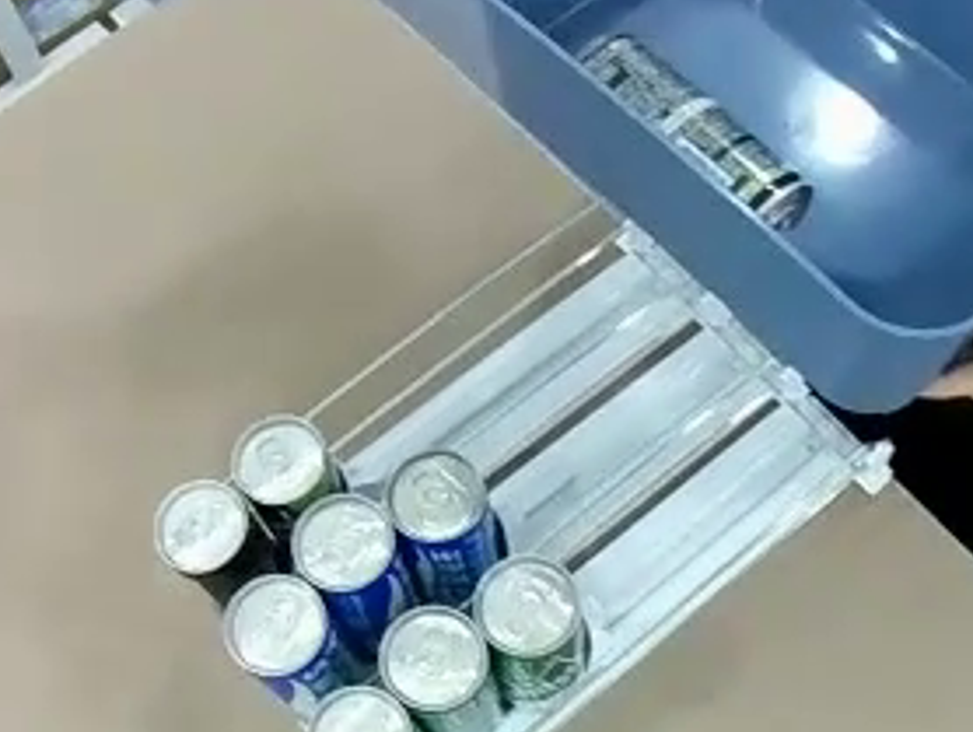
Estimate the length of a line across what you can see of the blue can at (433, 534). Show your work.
Physical size ≈ 4.8 cm
Edges: (403, 547), (490, 511)
Apparent size = sqrt((490 - 403)^2 + (547 - 511)^2) = 94 px
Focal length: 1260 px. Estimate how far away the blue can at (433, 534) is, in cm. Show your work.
Distance from the camera = focal length * physical size / apparent size = 1260 * 4.8 / 94 = 64.3 cm
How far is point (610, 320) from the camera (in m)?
0.827
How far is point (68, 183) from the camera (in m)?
0.869
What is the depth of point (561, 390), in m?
0.805
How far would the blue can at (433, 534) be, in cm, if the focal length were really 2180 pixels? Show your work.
Distance from the camera = focal length * physical size / apparent size = 2180 * 4.8 / 94 = 111.3 cm
